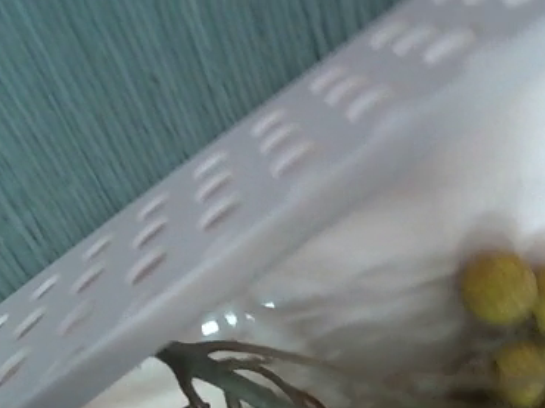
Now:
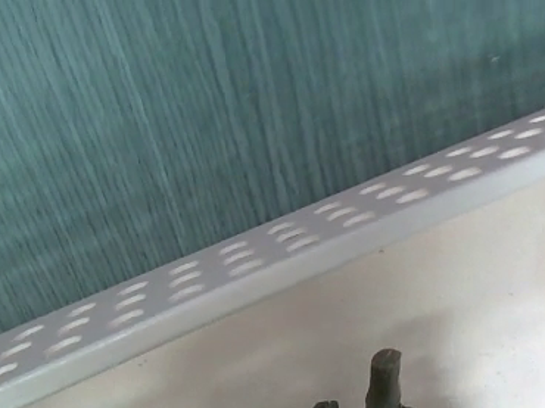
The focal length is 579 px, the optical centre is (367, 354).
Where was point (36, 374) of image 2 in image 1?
moved
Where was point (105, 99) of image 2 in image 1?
out of view
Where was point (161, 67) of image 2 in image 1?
out of view
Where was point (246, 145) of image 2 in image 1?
out of view
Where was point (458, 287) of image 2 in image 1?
out of view
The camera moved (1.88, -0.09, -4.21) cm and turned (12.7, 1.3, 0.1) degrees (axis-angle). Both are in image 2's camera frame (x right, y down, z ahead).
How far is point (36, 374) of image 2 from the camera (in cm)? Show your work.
In image 1: it moved, so can't triangulate
Estimated depth ≈ 10.0 cm
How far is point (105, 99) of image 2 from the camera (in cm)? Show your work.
In image 1: out of view, so can't triangulate
Estimated depth ≈ 15.8 cm
